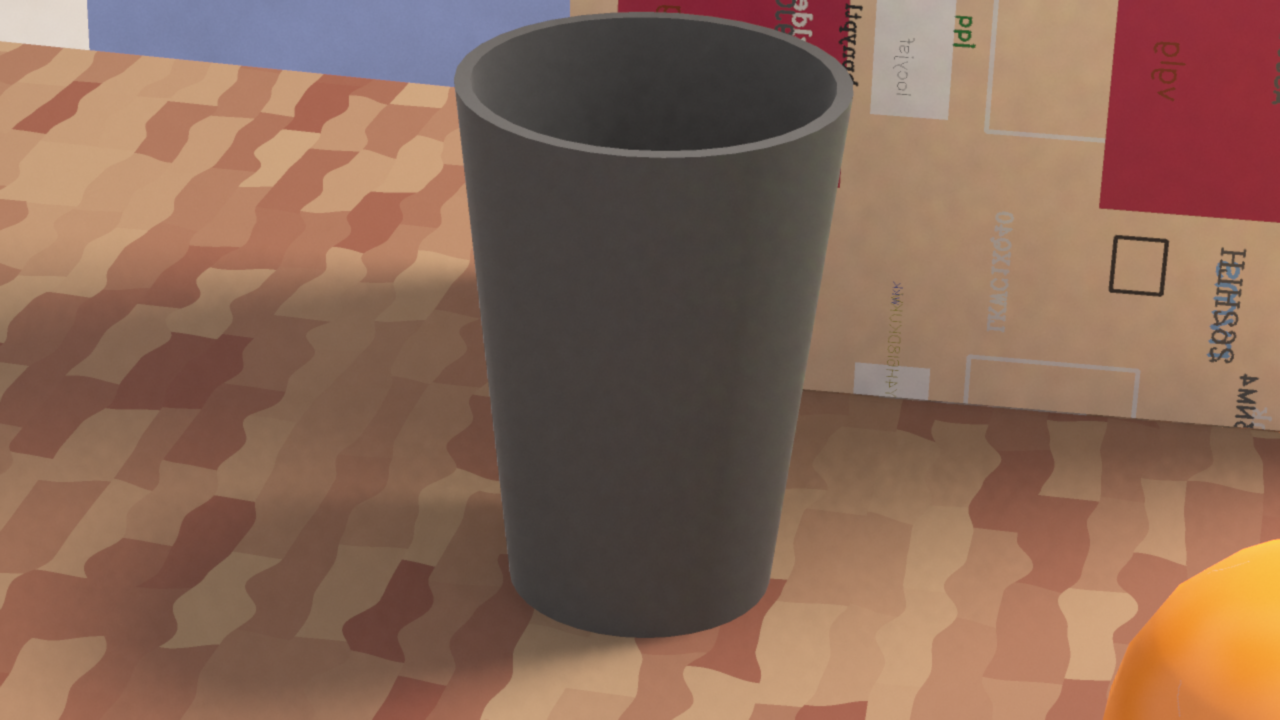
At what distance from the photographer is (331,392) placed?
71.6cm

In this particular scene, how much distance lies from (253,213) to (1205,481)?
24.9cm

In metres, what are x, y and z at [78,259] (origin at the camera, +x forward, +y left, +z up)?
(0.775, 0.132, 0.024)

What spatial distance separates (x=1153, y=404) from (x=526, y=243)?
181mm

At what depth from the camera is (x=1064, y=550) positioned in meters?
0.661

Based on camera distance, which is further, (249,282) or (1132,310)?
(249,282)

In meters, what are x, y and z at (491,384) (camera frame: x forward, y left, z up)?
(0.621, 0.028, -0.005)

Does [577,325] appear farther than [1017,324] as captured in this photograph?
No

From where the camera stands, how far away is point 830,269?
70.8cm

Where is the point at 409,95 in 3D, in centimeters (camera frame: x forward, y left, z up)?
(87.4, 6.1, 7.0)

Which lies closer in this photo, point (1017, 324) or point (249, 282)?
point (1017, 324)

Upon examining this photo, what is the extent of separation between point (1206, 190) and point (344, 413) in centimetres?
18.9

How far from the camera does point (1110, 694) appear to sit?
533mm

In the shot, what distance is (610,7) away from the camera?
689 mm

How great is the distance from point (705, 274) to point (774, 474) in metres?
0.055

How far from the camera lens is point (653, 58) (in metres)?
0.636

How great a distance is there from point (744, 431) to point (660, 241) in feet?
0.155

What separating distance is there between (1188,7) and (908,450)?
110 millimetres

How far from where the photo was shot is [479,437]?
0.698 m

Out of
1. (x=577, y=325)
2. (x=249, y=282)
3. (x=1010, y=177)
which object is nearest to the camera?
(x=577, y=325)

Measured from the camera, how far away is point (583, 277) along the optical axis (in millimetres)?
586

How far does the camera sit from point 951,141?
69.1 cm

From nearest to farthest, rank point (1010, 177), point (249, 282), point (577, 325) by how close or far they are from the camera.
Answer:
point (577, 325), point (1010, 177), point (249, 282)
